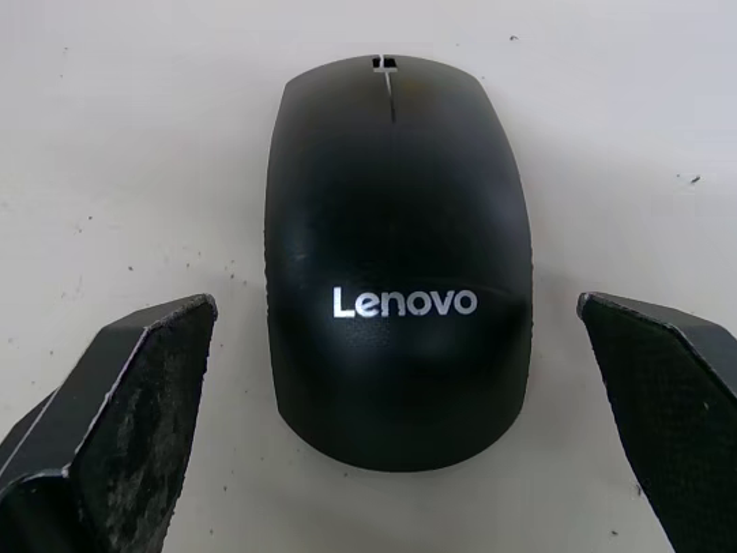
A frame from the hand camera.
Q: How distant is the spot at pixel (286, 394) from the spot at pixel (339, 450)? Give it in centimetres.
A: roughly 1.5 centimetres
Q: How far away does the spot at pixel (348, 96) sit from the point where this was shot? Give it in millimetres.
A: roughly 124 millimetres
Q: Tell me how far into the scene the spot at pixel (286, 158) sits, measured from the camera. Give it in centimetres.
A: roughly 11.8 centimetres
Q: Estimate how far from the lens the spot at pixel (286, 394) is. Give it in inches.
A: roughly 4.0 inches
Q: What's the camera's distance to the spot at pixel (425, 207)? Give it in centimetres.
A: roughly 10.4 centimetres
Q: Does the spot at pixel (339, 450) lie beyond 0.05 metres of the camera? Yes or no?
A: yes
